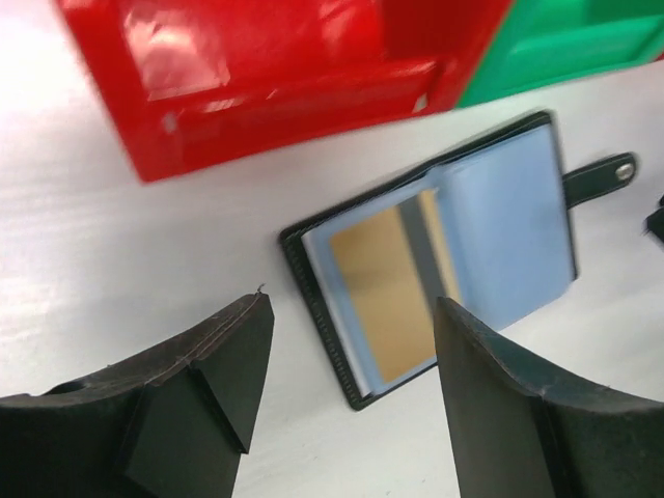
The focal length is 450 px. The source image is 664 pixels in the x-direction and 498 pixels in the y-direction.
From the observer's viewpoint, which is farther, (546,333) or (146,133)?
(546,333)

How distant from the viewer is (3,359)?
6.53 inches

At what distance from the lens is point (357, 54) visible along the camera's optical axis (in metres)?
0.185

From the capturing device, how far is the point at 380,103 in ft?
0.499

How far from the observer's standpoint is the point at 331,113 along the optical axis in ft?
0.482

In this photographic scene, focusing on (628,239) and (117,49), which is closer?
(117,49)

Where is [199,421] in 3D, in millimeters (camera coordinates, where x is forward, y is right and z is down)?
(90, -26, 34)

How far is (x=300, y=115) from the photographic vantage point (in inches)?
5.51

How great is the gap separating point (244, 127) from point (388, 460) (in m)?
0.200

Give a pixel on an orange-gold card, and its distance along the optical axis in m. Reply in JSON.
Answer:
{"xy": [386, 291], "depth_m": 0.215}

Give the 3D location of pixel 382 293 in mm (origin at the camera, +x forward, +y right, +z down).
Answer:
(215, 24, 21)

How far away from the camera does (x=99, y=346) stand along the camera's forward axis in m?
0.177

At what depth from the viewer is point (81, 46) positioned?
0.311 feet

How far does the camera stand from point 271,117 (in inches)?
5.30

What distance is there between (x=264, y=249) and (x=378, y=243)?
5.2cm

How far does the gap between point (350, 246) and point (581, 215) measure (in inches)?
6.01

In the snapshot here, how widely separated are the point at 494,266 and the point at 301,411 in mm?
123
